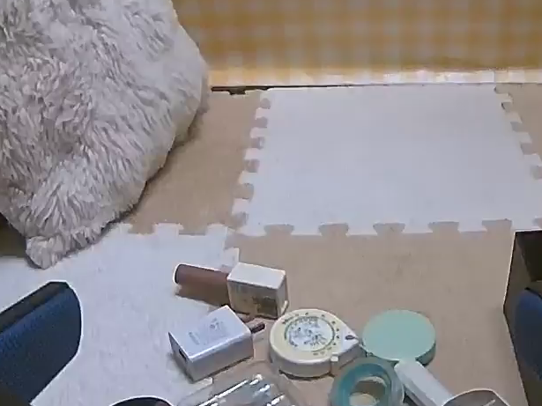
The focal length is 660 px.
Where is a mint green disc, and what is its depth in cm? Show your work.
Position in the image: (394, 337)
Edges: (361, 337), (435, 337)
Size in pixels = 435 - 361 = 74 px
Physical size: about 4.9 cm
Depth = focal length * physical size / size in pixels = 660 * 4.9 / 74 = 43.7 cm
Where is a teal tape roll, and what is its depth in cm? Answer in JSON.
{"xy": [365, 396], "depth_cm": 38.6}
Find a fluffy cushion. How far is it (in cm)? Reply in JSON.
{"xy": [22, 19], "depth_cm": 48.3}
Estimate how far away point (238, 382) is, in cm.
40.0
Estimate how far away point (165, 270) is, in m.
0.512
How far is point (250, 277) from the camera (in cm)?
45.6
